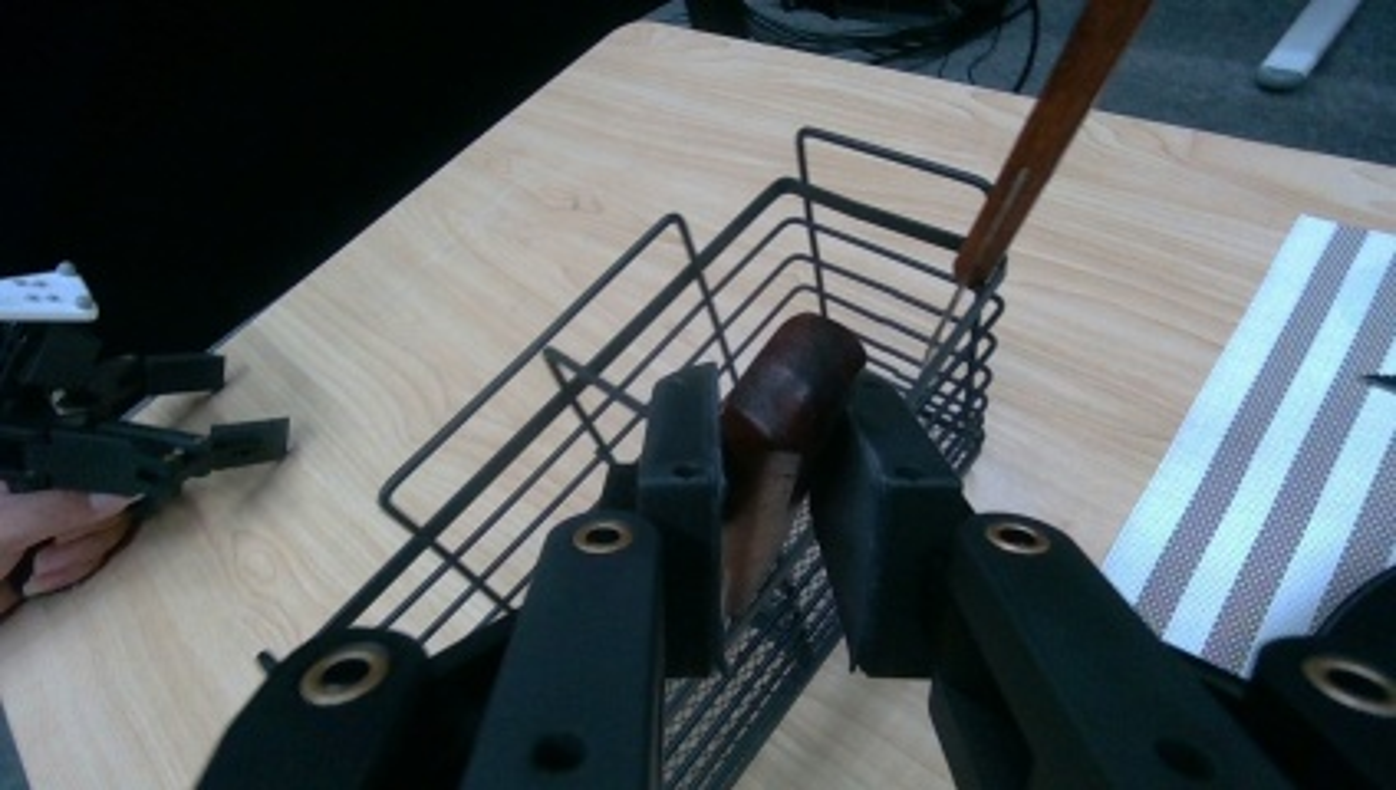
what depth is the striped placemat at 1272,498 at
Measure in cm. 26
